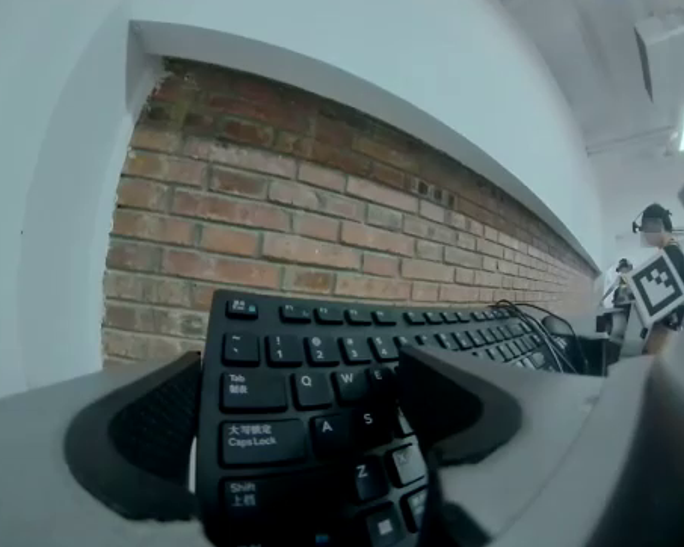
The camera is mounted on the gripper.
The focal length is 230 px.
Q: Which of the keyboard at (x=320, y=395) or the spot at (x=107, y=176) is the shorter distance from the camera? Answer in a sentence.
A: The keyboard at (x=320, y=395) is closest.
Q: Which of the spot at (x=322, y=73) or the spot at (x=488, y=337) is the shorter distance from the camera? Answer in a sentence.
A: The spot at (x=488, y=337) is closest.
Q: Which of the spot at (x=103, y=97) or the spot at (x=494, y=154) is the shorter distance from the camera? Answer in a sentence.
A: The spot at (x=103, y=97) is closest.
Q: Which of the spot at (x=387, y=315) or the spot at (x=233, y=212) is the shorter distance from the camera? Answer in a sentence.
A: The spot at (x=387, y=315) is closest.
